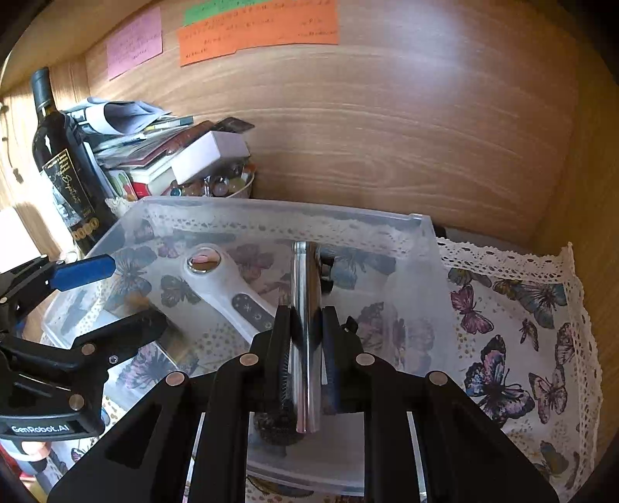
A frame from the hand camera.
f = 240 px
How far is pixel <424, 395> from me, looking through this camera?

Approximately 6 centimetres.

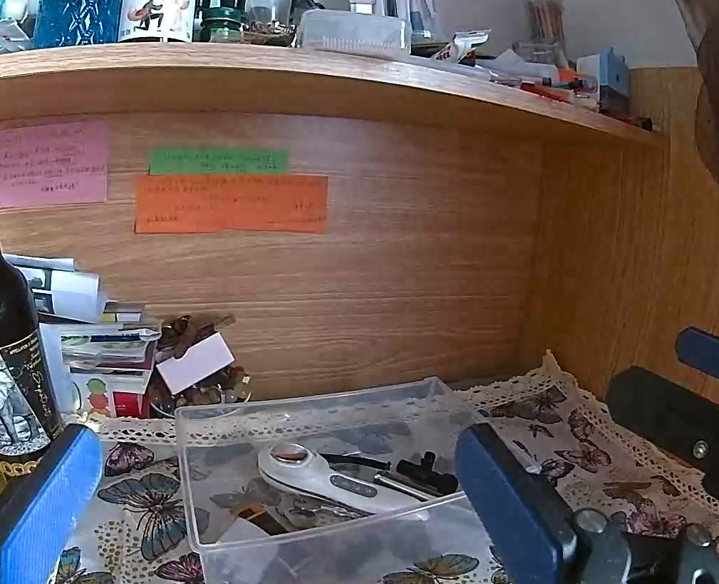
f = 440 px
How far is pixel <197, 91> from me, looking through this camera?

Approximately 28 centimetres.

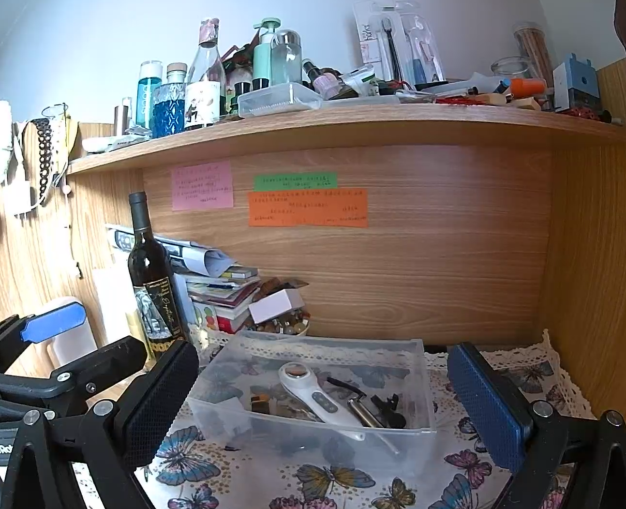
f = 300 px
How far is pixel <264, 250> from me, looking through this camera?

Approximately 53 centimetres.

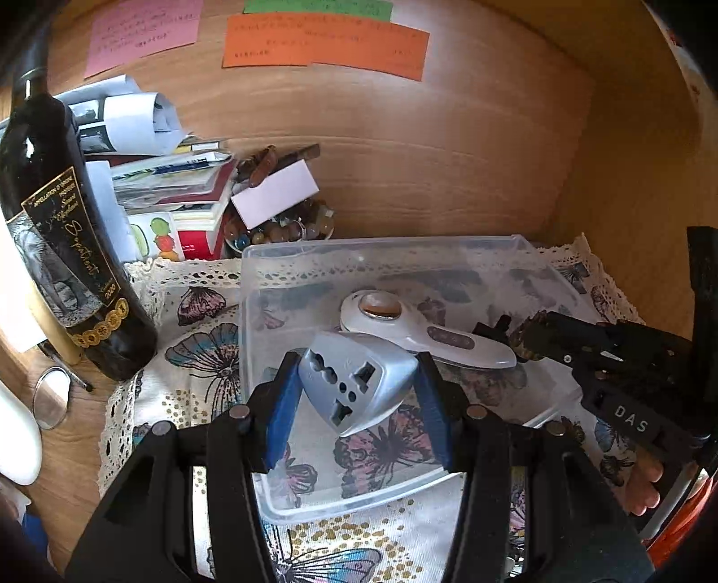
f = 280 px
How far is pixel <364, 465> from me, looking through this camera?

Approximately 14 centimetres.

